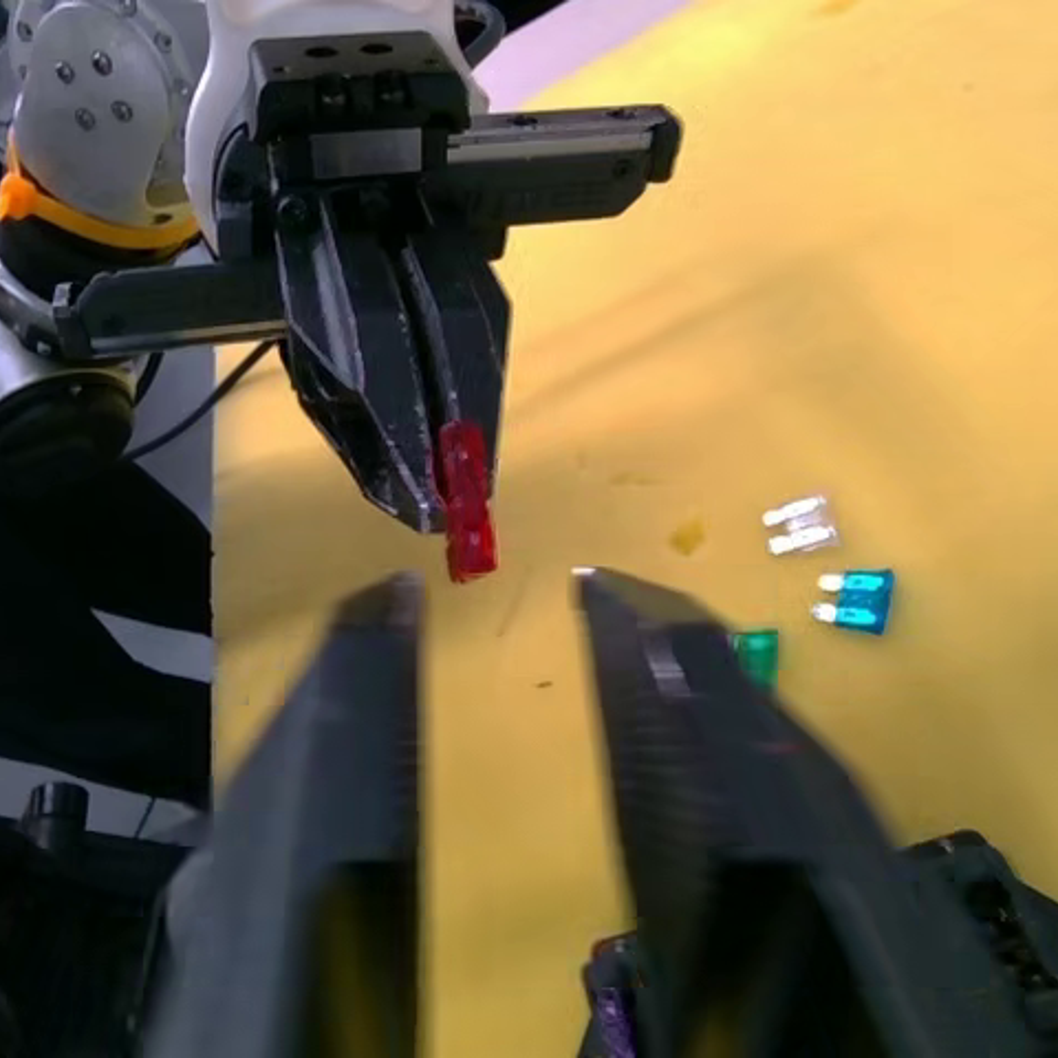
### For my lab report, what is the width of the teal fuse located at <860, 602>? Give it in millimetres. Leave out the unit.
20

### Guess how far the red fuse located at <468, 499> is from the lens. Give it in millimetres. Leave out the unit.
112

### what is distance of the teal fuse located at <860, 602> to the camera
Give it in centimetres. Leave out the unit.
22.8

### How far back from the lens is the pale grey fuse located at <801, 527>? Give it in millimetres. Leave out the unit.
255

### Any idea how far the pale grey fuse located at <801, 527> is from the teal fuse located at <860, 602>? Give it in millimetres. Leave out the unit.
33

